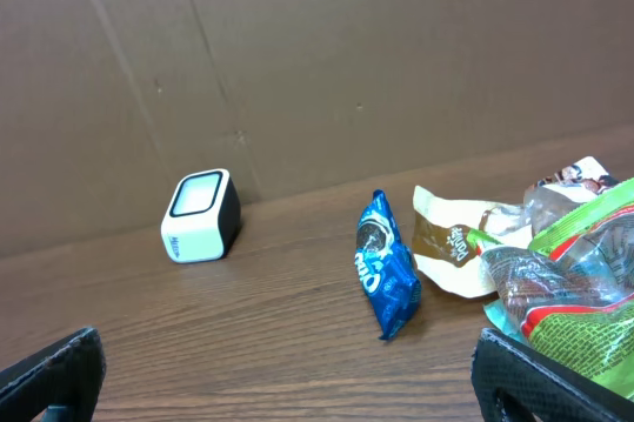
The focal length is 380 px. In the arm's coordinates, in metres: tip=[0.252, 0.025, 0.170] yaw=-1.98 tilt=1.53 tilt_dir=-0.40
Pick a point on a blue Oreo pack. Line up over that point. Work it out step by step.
Blue Oreo pack: at (389, 281)
Spot straight below the gripper: below the image
Gap right in the image ≈ 0.049 m
Gap up in the image ≈ 0.193 m
Image right, in the arm's axes = (cos(yaw), sin(yaw)) = (cos(-1.98), sin(-1.98)) = (-0.398, -0.917)
Image up, in the arm's axes = (-sin(yaw), cos(yaw)) = (0.917, -0.398)
Move = gap right * image right + gap up * image up = 0.049 * (-0.398, -0.917) + 0.193 * (0.917, -0.398) = (0.157, -0.122) m
Goal = tip + move = (0.252, 0.025) + (0.157, -0.122) = (0.409, -0.097) m
Length of the move = sqrt(0.157^2 + (-0.122)^2) = 0.199 m
Lined up already (within 0.02 m)? 0.199 >= 0.02, so no
